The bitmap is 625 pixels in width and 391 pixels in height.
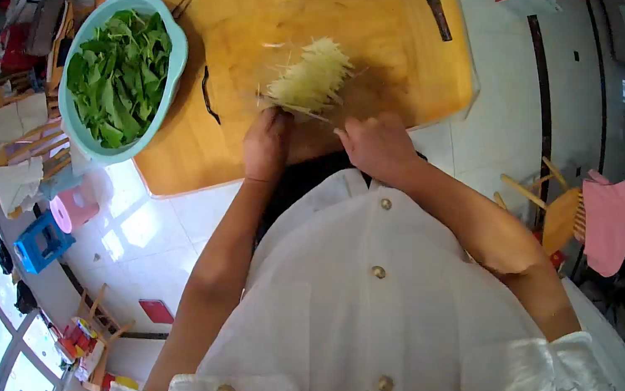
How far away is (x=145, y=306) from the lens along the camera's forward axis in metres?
1.91

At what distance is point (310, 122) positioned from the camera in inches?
17.25

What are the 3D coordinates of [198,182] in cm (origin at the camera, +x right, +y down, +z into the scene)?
(-24.0, -2.8, 50.1)

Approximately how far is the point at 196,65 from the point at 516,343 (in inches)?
22.14

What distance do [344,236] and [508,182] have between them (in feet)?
5.65

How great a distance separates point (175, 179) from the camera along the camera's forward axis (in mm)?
502

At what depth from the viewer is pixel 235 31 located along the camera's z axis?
0.38m

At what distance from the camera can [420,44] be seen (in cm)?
39.6

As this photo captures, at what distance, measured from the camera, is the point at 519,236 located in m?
0.22

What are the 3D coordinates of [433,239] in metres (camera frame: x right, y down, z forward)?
(0.118, 0.043, 0.228)

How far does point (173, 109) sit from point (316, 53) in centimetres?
29.3

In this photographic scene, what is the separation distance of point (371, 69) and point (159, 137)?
0.44m

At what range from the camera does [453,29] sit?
394mm

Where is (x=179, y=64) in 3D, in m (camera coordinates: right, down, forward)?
(-0.199, -0.190, 0.303)

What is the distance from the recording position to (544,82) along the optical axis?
1.03 metres

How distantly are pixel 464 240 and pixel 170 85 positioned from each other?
45.7 cm

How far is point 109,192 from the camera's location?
59.58 inches
